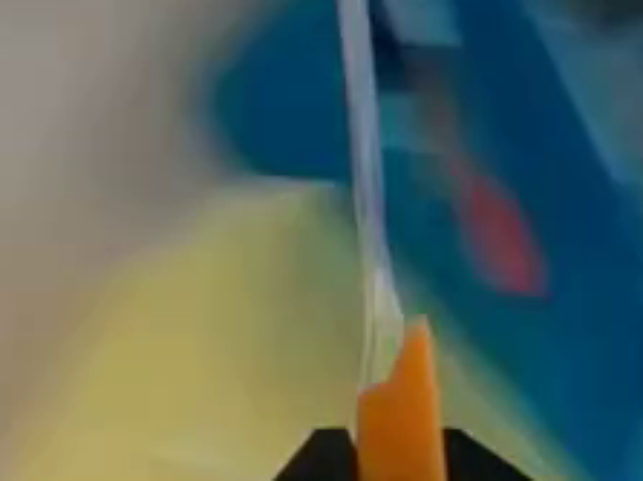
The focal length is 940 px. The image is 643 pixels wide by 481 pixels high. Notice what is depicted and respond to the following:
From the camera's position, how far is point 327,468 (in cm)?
9.1

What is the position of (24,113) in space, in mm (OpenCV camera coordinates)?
(-82, -35, 258)

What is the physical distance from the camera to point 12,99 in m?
0.26

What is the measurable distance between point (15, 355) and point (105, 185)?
0.06m

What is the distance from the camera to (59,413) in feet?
0.79

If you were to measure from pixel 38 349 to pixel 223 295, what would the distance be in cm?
7.8

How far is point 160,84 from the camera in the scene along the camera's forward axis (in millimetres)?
307

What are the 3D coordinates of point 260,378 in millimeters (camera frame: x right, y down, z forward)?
(-21, 47, 312)

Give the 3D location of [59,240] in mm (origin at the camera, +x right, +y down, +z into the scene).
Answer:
(-73, 0, 257)

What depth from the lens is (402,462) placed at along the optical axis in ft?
0.29

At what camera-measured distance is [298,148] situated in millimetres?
347

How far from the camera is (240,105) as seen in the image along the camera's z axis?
1.117 ft

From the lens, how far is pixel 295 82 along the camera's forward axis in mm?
359

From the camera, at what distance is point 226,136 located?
32.9cm

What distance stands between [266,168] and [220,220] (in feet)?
0.11
